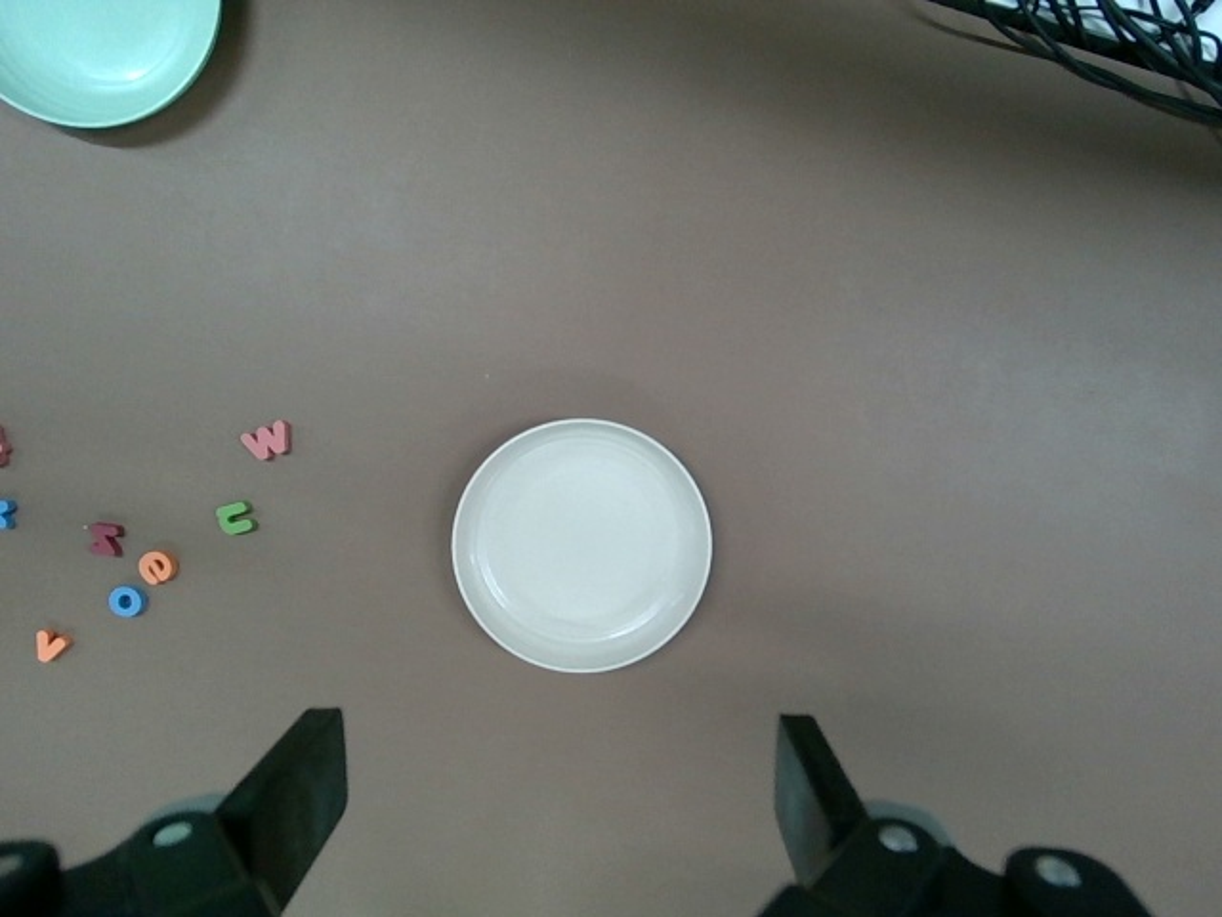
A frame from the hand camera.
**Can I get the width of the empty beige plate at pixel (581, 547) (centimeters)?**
roughly 20.1 centimeters

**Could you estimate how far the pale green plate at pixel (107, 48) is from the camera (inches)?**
roughly 21.2 inches

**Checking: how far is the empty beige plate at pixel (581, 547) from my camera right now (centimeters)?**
roughly 58.5 centimeters

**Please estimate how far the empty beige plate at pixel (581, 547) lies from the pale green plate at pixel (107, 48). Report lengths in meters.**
roughly 0.510 meters

